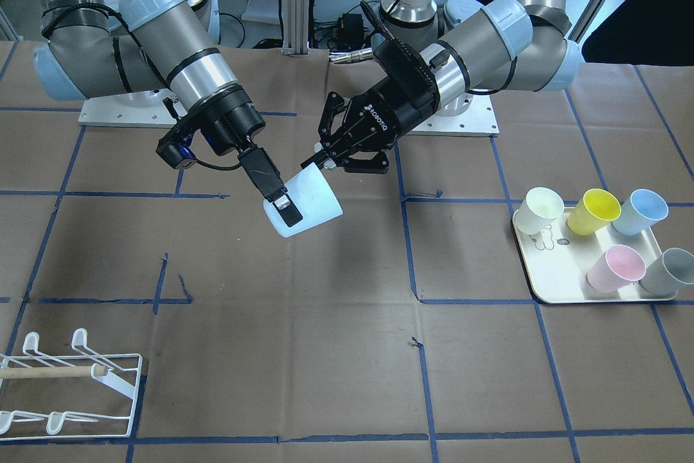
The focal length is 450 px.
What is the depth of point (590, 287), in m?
0.892
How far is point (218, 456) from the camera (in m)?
0.716
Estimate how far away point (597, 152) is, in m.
1.084
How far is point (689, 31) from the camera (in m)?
1.926
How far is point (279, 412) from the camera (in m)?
0.754
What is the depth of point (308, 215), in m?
0.562
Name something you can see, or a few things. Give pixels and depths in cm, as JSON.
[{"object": "white wire cup rack", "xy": [85, 393], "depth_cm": 75.2}]
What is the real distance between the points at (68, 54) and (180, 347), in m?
0.493
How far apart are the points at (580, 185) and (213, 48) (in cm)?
87.7
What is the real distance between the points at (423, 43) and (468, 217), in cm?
37.9
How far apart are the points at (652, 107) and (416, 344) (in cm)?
93.1
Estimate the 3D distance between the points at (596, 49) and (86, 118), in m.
2.389
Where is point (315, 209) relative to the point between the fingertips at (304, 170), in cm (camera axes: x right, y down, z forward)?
1.4, 5.3, -3.0
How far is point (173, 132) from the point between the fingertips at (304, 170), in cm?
16.8
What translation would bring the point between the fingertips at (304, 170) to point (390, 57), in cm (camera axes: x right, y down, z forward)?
10.0, -11.4, -8.6
